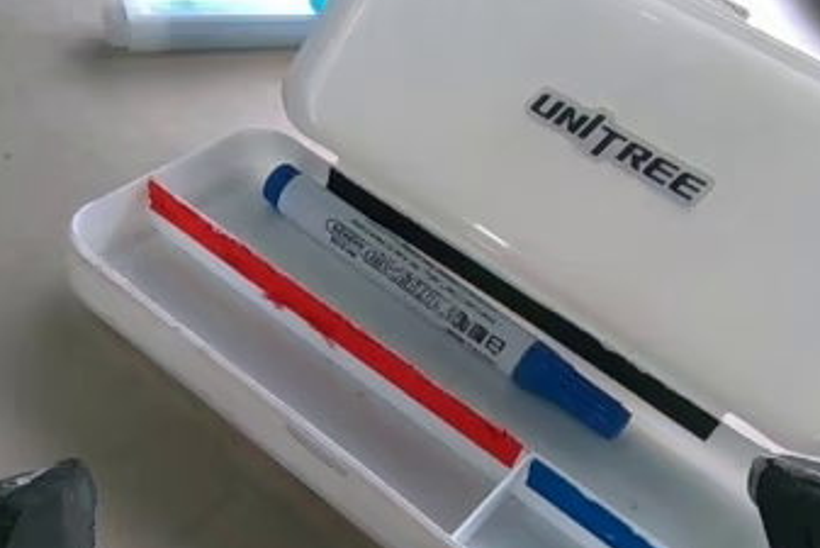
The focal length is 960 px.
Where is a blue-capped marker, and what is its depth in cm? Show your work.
Position in the image: (312, 208)
Edges: (268, 175), (625, 430)
Size in the image = sqrt((625 - 268)^2 + (430 - 175)^2) = 439 px
Physical size: about 13.0 cm
Depth = focal length * physical size / size in the image = 960 * 13.0 / 439 = 28.4 cm
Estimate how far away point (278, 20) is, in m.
0.353
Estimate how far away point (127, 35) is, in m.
0.337
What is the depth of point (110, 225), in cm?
27.4
